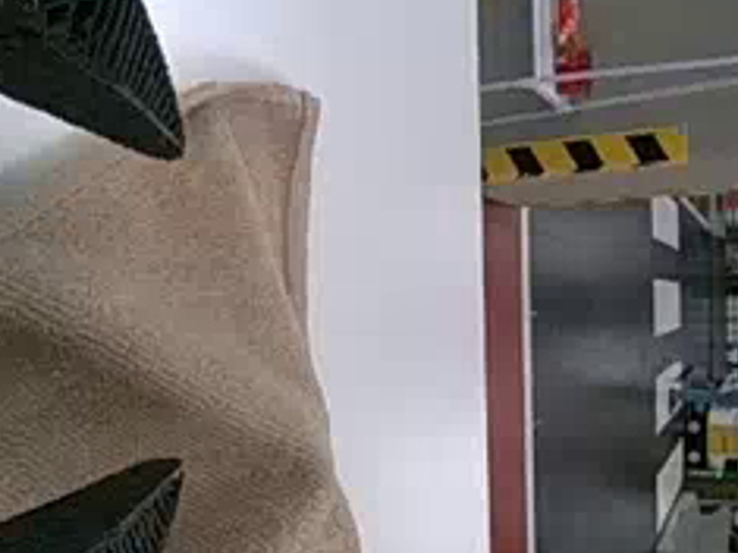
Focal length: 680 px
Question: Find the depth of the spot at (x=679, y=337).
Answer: 7.80 metres

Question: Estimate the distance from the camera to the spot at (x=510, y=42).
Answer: 2.17 metres

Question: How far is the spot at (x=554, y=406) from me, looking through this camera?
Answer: 3.42 metres

